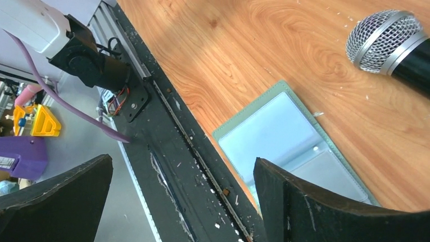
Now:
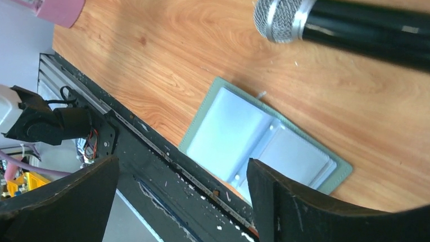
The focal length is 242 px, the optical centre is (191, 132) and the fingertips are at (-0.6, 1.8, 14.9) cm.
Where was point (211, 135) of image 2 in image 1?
[250, 134]
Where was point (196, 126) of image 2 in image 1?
[237, 121]
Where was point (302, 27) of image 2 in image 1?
[397, 62]
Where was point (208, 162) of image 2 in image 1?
[238, 158]
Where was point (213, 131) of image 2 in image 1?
[254, 132]
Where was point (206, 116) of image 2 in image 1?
[252, 114]
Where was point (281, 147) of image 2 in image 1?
[319, 169]
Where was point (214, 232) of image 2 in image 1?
[209, 228]
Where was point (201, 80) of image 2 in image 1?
[259, 79]
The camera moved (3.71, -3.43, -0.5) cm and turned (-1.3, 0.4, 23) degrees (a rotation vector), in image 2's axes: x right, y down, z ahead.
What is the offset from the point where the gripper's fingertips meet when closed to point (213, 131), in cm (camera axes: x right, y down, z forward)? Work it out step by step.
In image 1: (254, 132)
Lens distortion: small
Without the rotation = (254, 132) rotated by (1.3, -0.4, -23) degrees = (246, 102)
Disparity in x = 246 - 213 = 33 px
Pixels from centre = 246 - 191 = 55 px
Depth = (focal length · move right - pixels from centre · move ahead) / disparity = (242 · 3.71 - 55 · (-0.5)) / 33 = (897.82 - (-27.5)) / 33 = 925.32 / 33 = 28.0 cm
Right of the camera = (x - centre x) · depth / focal length = (213 - 191) · 28.0 / 242 = 2.5 cm
Down from the camera = (y - centre y) · depth / focal length = (131 - 132) · 28.0 / 242 = -0.1 cm
From the fingertips = (right, down, depth) - fingertips = (2.5, -0.1, 28.0) - (-0.6, 1.8, 14.9) = (3.1, -1.9, 13.1) cm
Is that point where the fingertips would close? no
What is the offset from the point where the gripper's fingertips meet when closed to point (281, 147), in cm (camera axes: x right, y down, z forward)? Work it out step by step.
In image 1: (319, 169)
Lens distortion: small
Without the rotation = (319, 169) rotated by (1.3, -0.4, -23) degrees = (320, 111)
Disparity in x = 320 - 281 = 39 px
Pixels from centre = 320 - 191 = 129 px
Depth = (focal length · move right - pixels from centre · move ahead) / disparity = (242 · 3.71 - 129 · (-0.5)) / 39 = (897.82 - (-64.5)) / 39 = 962.32 / 39 = 24.7 cm
Right of the camera = (x - centre x) · depth / focal length = (281 - 191) · 24.7 / 242 = 9.2 cm
Down from the camera = (y - centre y) · depth / focal length = (147 - 132) · 24.7 / 242 = 1.5 cm
From the fingertips = (right, down, depth) - fingertips = (9.2, 1.5, 24.7) - (-0.6, 1.8, 14.9) = (9.8, -0.3, 9.8) cm
Is that point where the fingertips would close? no
